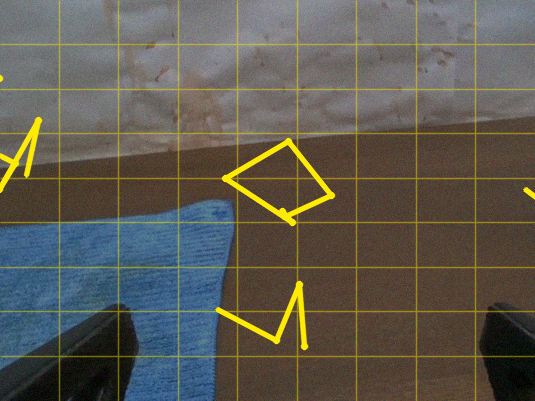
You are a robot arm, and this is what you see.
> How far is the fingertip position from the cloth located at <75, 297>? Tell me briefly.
It measures 33.6cm.
